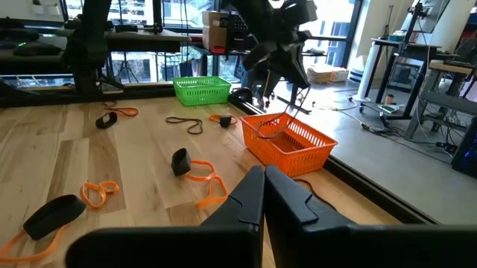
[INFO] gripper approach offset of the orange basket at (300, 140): 340 mm
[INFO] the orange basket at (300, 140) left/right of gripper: right
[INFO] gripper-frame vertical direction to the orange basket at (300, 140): down
